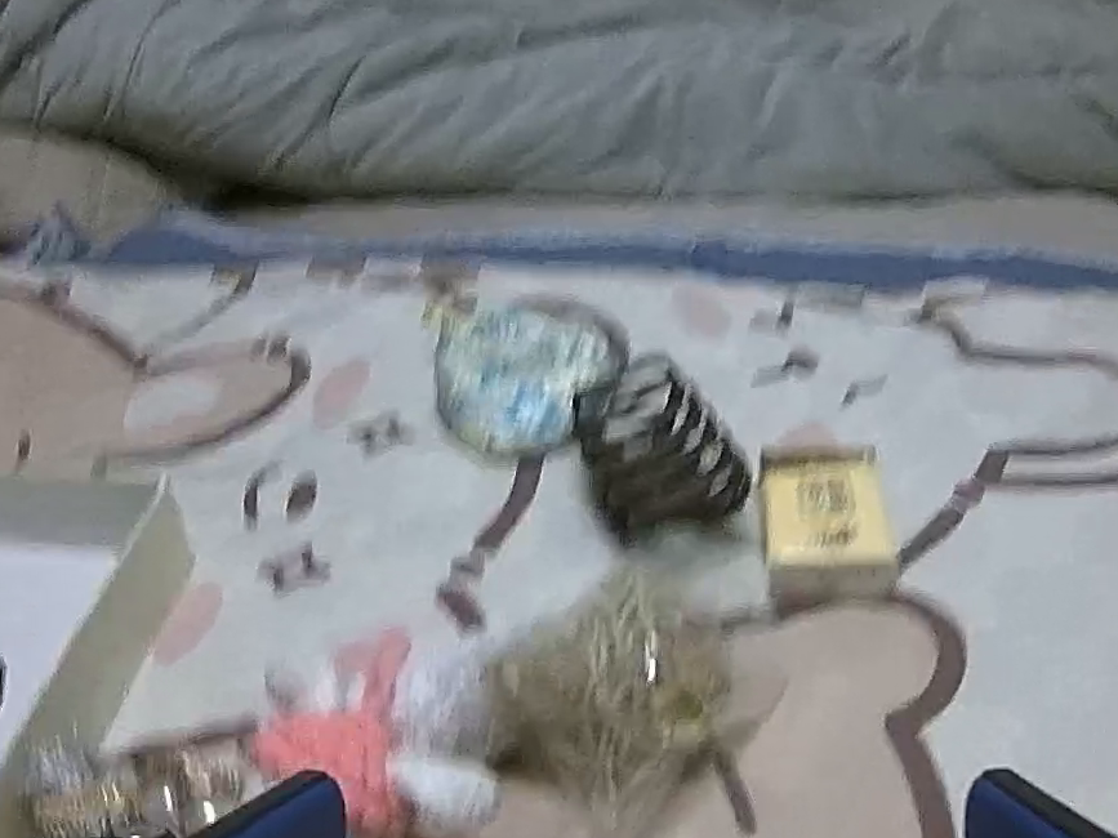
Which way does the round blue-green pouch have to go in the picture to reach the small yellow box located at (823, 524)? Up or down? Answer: Down.
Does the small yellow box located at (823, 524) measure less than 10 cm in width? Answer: Yes.
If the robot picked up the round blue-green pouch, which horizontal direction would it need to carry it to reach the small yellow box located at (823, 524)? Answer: Right.
